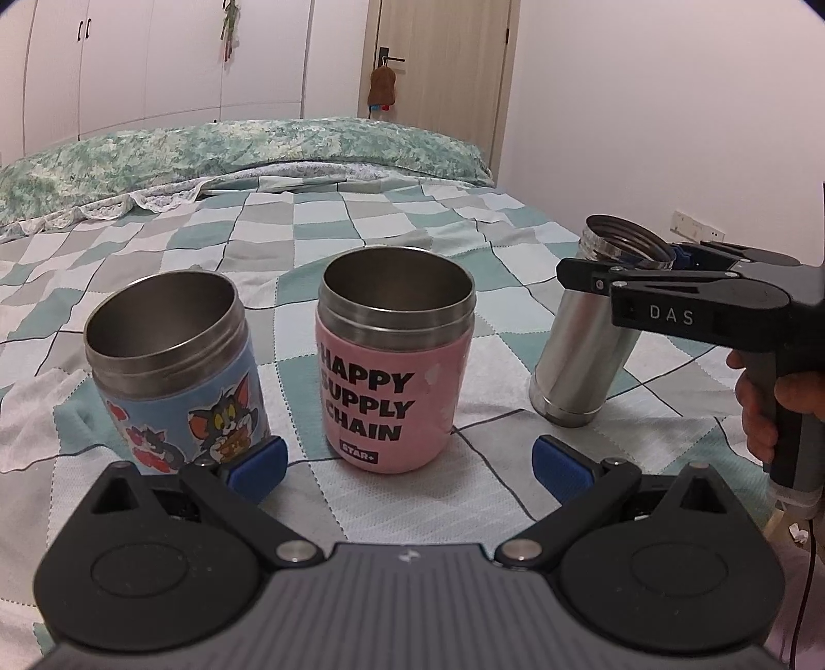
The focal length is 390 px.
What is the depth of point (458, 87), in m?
1.883
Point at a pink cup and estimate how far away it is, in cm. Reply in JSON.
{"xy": [394, 361], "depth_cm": 16.8}
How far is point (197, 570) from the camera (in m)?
0.048
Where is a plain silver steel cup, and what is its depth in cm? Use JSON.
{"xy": [582, 330], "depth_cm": 23.5}
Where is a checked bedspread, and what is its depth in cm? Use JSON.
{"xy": [391, 227], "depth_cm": 61.1}
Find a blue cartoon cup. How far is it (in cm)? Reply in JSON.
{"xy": [180, 371], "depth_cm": 12.6}
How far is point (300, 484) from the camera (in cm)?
20.5
